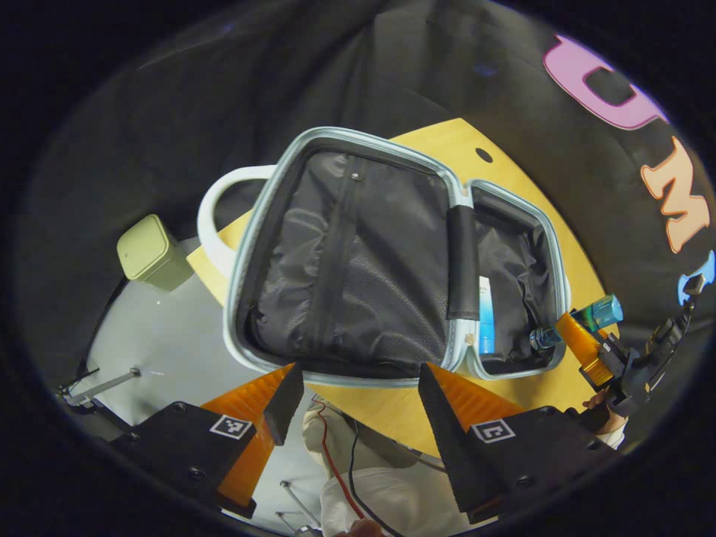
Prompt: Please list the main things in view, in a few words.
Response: Suitcase, tube, bottle, table, bin, grippers, colored letters, cables

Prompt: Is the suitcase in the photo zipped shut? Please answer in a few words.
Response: No, it is open.

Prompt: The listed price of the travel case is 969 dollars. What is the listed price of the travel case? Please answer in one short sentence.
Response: The listed price of the travel case is 969 dollars.

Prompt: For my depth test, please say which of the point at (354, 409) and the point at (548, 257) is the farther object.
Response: The point at (548, 257) is deeper.

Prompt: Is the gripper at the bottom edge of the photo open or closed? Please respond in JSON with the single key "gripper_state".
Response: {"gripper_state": "open"}

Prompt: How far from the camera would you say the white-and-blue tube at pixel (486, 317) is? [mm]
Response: That's 278 millimeters.

